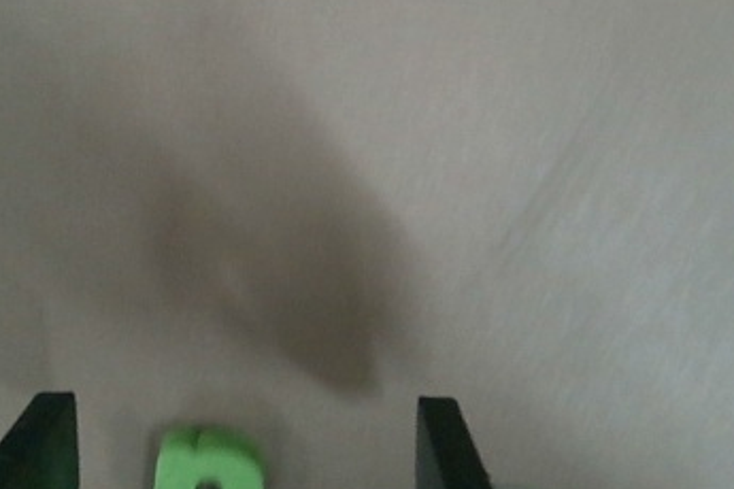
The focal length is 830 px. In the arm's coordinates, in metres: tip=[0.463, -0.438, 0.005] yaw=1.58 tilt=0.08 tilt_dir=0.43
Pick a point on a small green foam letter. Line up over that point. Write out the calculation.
Small green foam letter: pixel (220, 460)
Where the gripper would land: (246, 432)
Offset right in the picture ~ -0.006 m
Offset up in the picture ~ -0.004 m
Picture right, in the arm's axes = (cos(yaw), sin(yaw)) = (cos(1.58), sin(1.58)) = (-0.009, 1.000)
Picture up, in the arm's axes = (-sin(yaw), cos(yaw)) = (-1.000, -0.009)
Move = offset right * picture right + offset up * picture up = -0.006 * (-0.009, 1.000) + (-0.004) * (-1.000, -0.009) = (0.004, -0.006) m
New position = tip + move = (0.463, -0.438) + (0.004, -0.006) = (0.467, -0.444) m
Length of the move = sqrt(0.004**2 + (-0.006)**2) = 0.007 m
Already lined up (within 0.02 m)? 0.007 < 0.02, so yes
